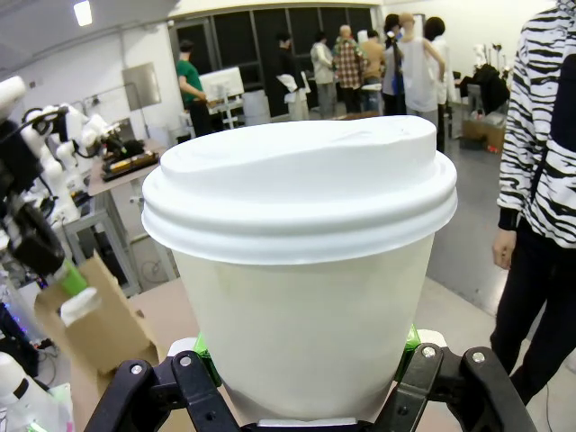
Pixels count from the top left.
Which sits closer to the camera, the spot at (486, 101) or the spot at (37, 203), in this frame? the spot at (37, 203)
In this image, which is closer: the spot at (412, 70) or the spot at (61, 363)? the spot at (61, 363)
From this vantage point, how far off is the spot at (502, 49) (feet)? approximately 12.4 ft
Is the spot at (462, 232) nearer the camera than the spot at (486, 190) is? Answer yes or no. yes
